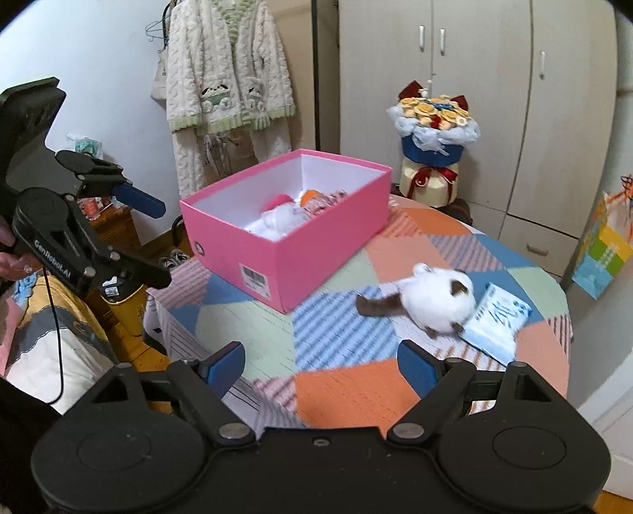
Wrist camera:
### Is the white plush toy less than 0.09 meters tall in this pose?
Yes

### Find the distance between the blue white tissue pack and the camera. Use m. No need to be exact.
0.31

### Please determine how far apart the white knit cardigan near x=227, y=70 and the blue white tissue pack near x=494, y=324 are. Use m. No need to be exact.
1.15

